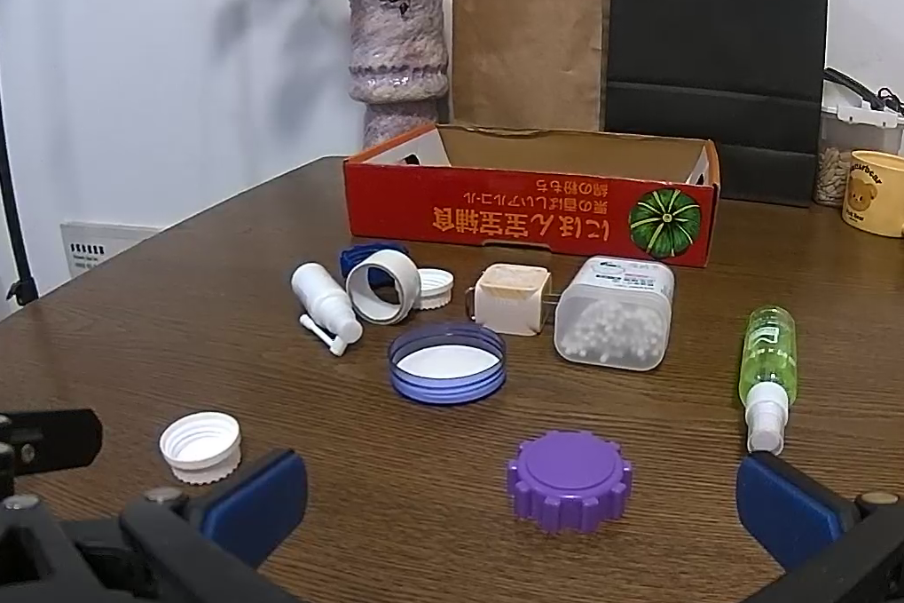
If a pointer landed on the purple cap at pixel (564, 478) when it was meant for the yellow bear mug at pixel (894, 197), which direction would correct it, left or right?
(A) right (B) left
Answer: A
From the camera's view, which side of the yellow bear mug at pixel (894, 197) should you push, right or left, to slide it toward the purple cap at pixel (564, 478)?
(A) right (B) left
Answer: A
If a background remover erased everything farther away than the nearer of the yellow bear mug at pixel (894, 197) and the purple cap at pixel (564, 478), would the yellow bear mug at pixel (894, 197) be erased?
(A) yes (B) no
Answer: A
